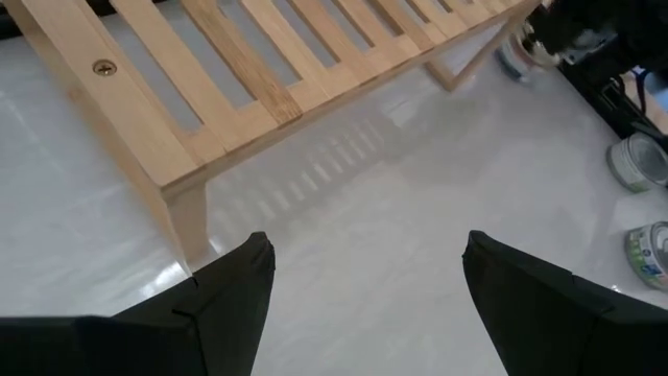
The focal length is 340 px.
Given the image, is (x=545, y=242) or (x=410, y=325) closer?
(x=410, y=325)

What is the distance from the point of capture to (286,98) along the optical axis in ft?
0.54

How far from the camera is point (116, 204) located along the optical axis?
0.903 ft

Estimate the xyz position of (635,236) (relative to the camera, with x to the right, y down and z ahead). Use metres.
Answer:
(0.401, 0.061, 0.450)

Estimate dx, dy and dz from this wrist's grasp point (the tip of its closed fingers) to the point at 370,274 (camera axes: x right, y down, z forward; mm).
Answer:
(21, 61, 215)

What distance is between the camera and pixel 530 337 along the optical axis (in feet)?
0.24

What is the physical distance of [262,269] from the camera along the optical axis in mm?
91

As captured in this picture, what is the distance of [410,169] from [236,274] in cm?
33.2

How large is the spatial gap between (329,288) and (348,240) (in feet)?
0.16

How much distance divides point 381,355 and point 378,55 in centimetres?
24.7

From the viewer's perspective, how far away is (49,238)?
252 mm

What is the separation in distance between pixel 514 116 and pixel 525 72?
0.08 metres

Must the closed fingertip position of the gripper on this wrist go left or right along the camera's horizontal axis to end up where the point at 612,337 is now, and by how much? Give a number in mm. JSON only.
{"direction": "right", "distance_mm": 34}

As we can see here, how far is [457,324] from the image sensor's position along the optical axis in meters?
0.33

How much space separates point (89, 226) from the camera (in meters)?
0.26

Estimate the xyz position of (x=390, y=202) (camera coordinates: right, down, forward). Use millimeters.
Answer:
(57, 12, 362)

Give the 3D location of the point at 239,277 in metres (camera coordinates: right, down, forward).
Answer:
(-0.022, 0.019, 0.076)

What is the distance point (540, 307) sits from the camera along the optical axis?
2.78 inches

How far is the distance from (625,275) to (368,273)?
0.37 meters

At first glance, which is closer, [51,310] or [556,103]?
[51,310]

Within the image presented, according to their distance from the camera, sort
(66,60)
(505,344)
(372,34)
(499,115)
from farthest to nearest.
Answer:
(499,115) > (372,34) > (66,60) > (505,344)

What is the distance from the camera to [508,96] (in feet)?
1.63

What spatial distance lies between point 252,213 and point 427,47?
0.20 m

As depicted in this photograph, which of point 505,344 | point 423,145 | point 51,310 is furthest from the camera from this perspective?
point 423,145

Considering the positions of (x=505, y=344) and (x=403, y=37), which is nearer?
(x=505, y=344)

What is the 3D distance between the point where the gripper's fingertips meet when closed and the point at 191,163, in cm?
8.1

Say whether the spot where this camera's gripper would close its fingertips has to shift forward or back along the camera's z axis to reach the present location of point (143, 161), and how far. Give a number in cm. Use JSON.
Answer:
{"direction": "forward", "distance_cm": 2.2}
